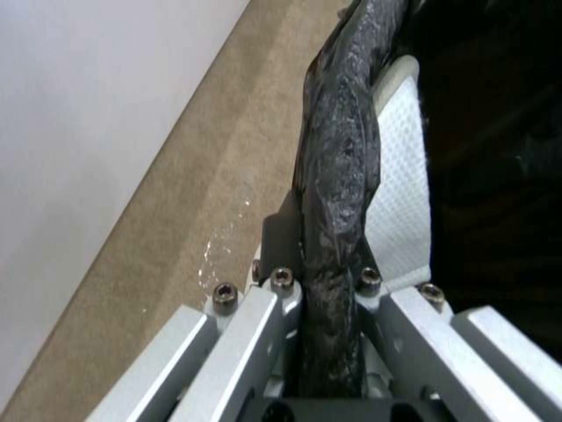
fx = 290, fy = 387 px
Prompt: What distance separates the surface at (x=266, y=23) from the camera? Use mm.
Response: Somewhere near 1041 mm.

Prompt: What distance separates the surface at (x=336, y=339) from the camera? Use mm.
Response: Somewhere near 89 mm.

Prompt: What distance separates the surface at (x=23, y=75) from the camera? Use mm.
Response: Somewhere near 333 mm.

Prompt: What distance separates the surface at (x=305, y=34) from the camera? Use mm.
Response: Somewhere near 1055 mm.

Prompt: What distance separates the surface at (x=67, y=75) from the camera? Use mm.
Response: Somewhere near 391 mm.

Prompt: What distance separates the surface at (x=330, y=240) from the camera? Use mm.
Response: Somewhere near 94 mm.

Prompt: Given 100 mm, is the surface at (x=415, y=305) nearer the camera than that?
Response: Yes

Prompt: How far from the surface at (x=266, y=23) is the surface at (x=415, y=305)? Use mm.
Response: About 1100 mm.

